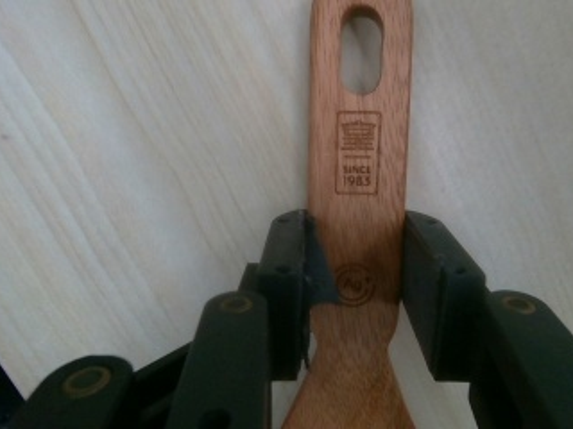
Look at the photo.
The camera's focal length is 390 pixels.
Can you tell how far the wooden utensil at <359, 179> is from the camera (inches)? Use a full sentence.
Relative to the camera, the wooden utensil at <359, 179> sits at a depth of 3.4 inches.
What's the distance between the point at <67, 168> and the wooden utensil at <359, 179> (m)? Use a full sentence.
A straight line from the point at <67, 168> to the wooden utensil at <359, 179> would be 0.085 meters long.
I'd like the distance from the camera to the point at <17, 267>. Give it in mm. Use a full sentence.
Measured from the camera, the point at <17, 267> is 122 millimeters away.
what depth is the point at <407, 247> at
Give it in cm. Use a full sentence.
The camera sees the point at <407, 247> at a depth of 8.7 centimeters.
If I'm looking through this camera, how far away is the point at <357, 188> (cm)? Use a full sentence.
The range from the camera to the point at <357, 188> is 8.7 centimeters.
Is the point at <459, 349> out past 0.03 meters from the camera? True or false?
true
